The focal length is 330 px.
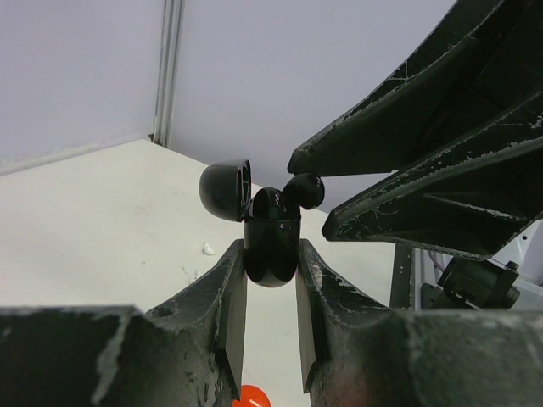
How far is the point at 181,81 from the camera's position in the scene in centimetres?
87.4

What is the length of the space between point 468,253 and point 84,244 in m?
0.503

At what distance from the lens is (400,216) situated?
12.4cm

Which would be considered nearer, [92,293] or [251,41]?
[92,293]

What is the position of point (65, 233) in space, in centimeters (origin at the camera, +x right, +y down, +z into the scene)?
(-31.7, 4.6, 49.3)

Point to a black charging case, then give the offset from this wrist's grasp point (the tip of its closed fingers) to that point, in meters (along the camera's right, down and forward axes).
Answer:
(271, 242), offset (0.001, -0.006, -0.036)

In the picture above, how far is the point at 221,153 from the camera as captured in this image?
908 mm

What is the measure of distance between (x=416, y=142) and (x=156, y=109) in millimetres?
878

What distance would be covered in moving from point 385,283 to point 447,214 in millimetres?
492

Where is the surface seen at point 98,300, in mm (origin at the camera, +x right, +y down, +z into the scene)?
(-220, 121, 405)

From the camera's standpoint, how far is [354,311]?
0.073m

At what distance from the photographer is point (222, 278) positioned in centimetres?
9.8

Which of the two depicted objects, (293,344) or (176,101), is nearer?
(293,344)

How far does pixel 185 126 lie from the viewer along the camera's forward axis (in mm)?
919

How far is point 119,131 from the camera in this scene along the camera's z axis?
2.676ft

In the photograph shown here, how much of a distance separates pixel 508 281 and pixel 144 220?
55.2cm

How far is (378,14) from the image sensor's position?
25.88 inches

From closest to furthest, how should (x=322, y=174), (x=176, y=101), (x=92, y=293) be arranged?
(x=322, y=174) → (x=92, y=293) → (x=176, y=101)
